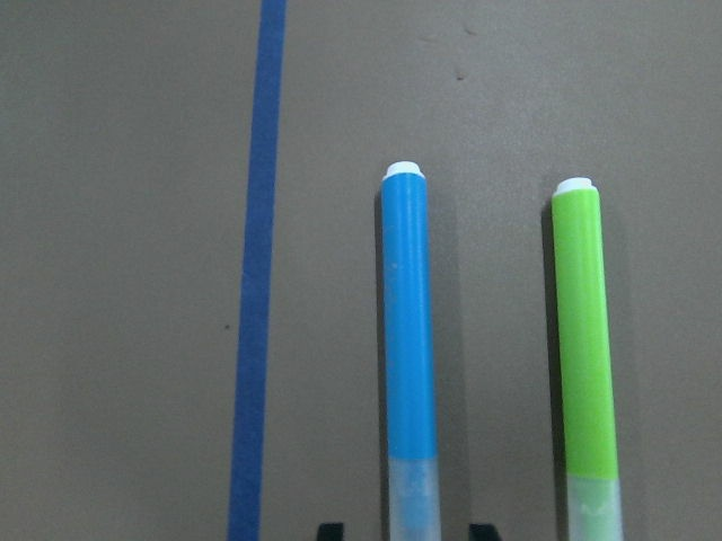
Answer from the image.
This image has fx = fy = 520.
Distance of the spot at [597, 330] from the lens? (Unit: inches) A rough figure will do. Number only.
7
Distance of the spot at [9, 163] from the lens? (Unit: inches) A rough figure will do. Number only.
8
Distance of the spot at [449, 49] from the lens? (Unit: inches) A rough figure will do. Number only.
8
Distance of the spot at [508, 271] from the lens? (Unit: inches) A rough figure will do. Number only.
7
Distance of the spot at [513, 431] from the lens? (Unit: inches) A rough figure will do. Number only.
7
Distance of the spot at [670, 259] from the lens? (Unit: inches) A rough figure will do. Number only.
7
